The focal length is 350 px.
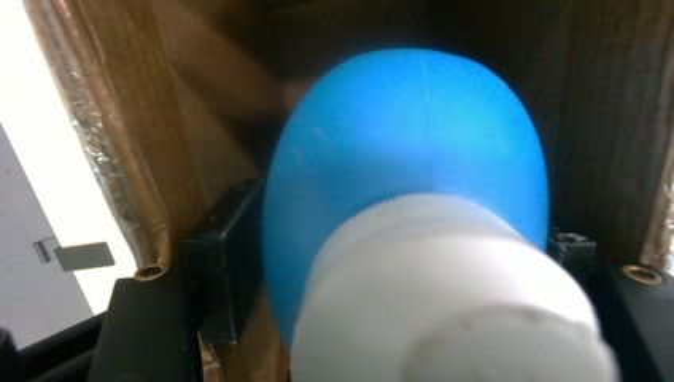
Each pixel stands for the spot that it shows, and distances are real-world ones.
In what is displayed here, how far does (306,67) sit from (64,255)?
257 millimetres

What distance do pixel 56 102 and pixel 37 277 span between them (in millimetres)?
180

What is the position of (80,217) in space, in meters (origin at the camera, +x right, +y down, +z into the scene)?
(-0.205, 0.021, 0.273)

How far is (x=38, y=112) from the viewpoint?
0.805 feet

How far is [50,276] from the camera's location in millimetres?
316

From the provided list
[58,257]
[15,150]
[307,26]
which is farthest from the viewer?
[58,257]

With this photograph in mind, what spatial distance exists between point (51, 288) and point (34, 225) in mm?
65

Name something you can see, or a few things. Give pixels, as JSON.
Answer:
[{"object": "white ribbed cap", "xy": [445, 293]}, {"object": "blue bottle", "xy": [406, 182]}]

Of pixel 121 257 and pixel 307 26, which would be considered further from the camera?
pixel 121 257

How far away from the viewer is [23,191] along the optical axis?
28.9cm

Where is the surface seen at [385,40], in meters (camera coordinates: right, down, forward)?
(0.028, -0.088, 0.200)

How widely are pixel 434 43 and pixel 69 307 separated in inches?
15.42

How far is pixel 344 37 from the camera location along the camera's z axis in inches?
7.88

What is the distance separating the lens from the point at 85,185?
263 mm

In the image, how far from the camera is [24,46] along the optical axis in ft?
0.756

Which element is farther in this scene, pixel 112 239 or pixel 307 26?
pixel 112 239

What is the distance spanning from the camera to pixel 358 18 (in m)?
0.196

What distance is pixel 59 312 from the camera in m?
0.331
